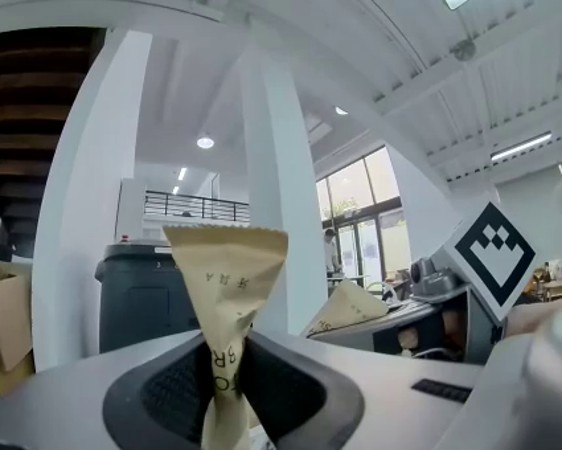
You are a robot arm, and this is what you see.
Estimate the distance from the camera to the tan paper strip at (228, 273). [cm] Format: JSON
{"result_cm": 8}
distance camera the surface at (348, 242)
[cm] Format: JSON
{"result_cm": 686}
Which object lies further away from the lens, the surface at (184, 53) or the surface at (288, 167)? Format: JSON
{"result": "surface at (184, 53)"}
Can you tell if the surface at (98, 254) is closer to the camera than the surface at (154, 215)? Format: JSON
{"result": true}
